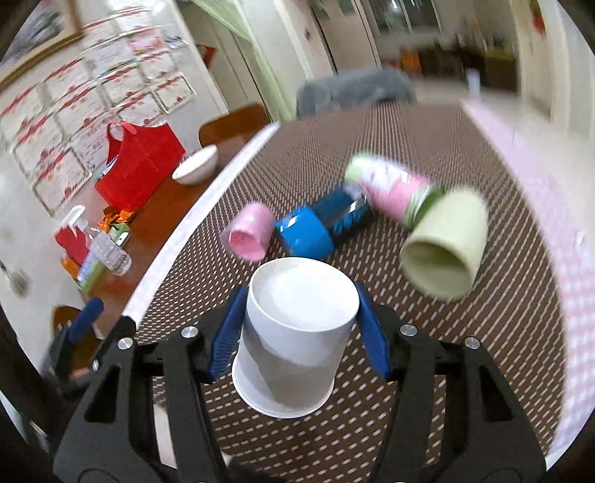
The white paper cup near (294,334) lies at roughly 8.5 centimetres from the camera.
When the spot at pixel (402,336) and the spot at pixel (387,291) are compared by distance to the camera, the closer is the spot at pixel (402,336).
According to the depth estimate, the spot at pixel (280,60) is 182.7 centimetres from the camera.
